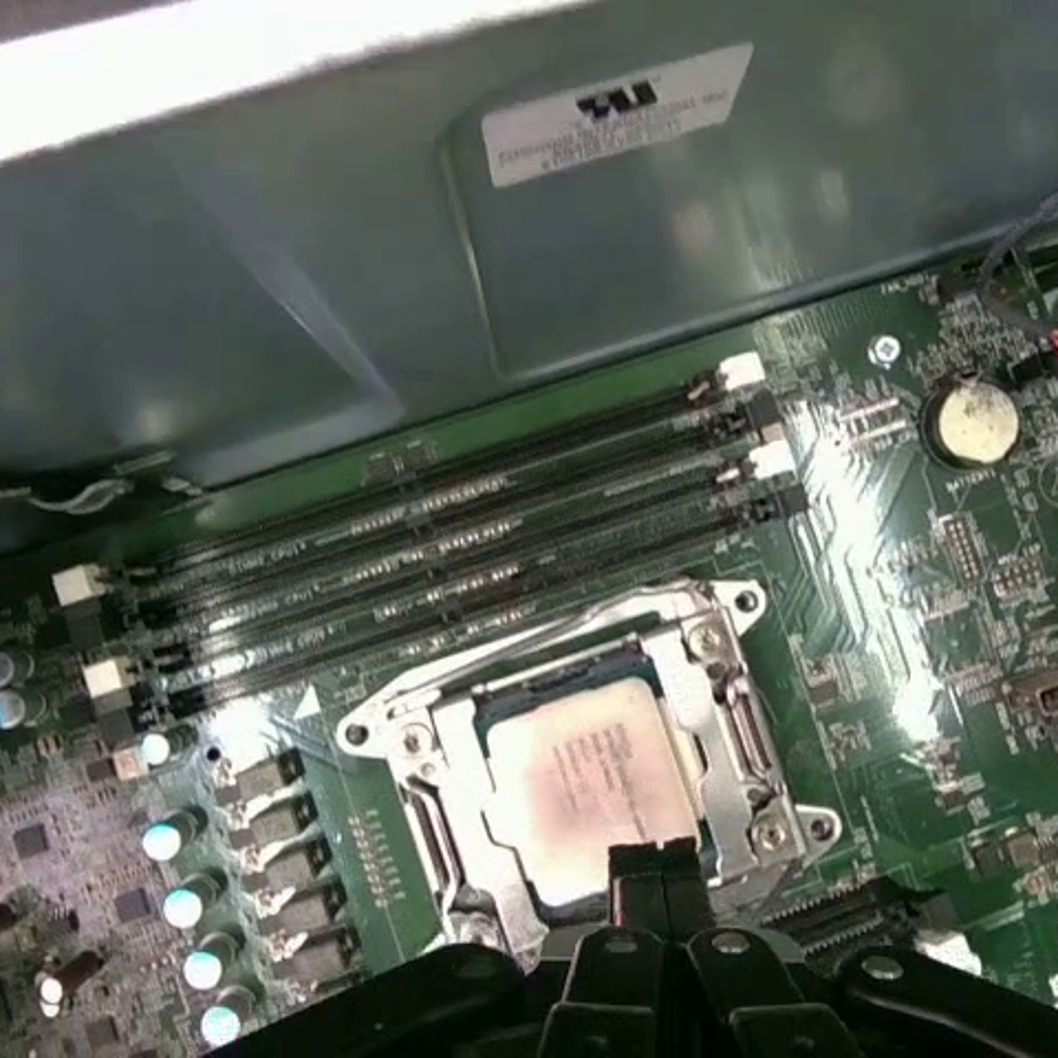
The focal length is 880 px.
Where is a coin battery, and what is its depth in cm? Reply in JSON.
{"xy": [975, 419], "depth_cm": 20.6}
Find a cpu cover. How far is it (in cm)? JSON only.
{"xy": [741, 739], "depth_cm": 19.9}
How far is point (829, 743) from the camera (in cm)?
20.5
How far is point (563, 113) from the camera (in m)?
0.092
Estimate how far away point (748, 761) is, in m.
0.199
